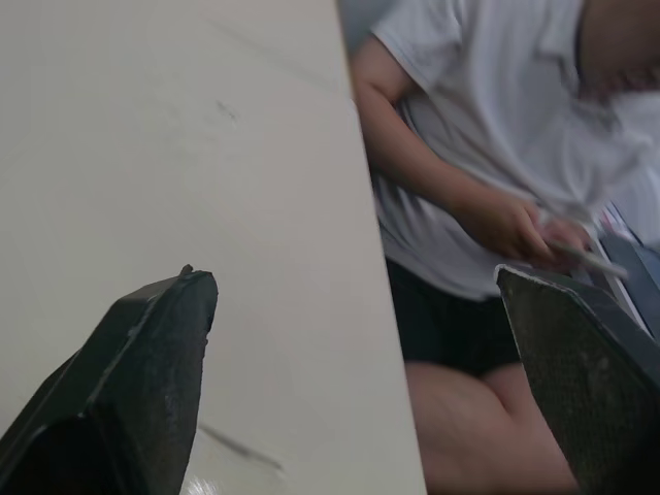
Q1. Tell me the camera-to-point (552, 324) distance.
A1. Roughly 8cm.

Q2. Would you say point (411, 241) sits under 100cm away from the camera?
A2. Yes.

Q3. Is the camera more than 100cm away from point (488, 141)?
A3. No.

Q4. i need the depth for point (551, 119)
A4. Roughly 61cm.

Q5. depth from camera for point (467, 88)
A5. Roughly 63cm.

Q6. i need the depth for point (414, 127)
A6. Roughly 69cm.

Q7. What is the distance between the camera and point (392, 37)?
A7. Roughly 64cm.

